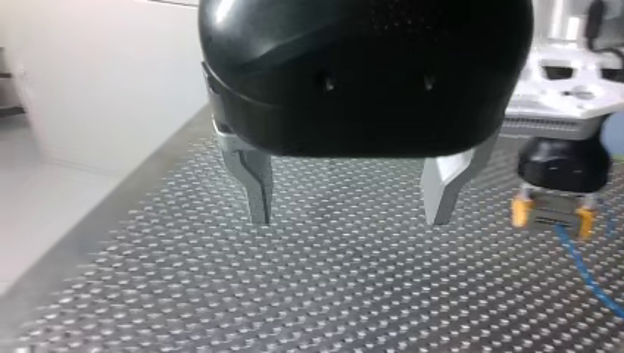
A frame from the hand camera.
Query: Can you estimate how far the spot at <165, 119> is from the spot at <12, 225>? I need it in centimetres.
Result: Roughly 64.0 centimetres in a straight line.
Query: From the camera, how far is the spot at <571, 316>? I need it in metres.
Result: 0.476 metres or so.
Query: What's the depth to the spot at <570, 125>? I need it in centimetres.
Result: Roughly 35.0 centimetres.
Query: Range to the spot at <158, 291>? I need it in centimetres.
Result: The camera is 46.5 centimetres from the spot at <158, 291>.
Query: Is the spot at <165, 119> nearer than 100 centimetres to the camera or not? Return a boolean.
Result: false
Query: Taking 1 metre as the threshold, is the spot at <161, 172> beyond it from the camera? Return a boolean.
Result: false
